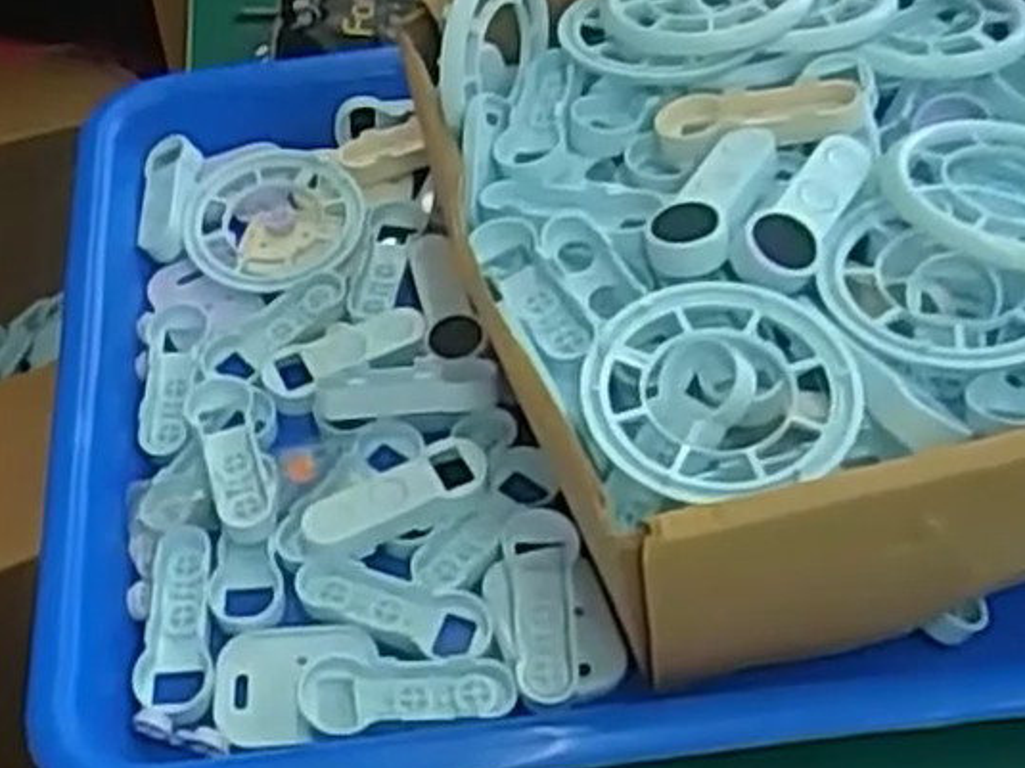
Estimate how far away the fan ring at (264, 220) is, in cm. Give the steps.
Opposite edges: (182, 220), (365, 220)
Real size ≈ 5.9 cm
Size in pixels = 365 − 182 = 183 px
Focal length ≈ 1310 px
Distance from the camera = focal length × real size / size in pixels = 1310 × 5.9 / 183 = 42.2 cm
